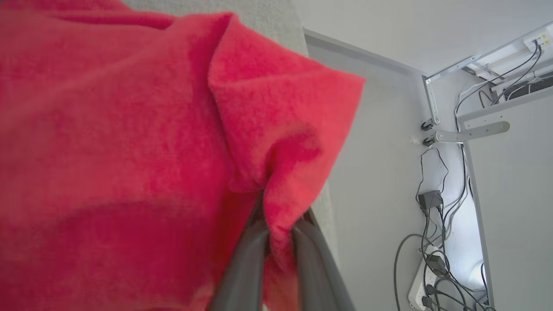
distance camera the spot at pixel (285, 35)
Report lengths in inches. 9.0 inches
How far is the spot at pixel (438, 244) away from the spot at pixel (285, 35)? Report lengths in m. 0.814 metres
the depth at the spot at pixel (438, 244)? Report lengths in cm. 70.4 centimetres
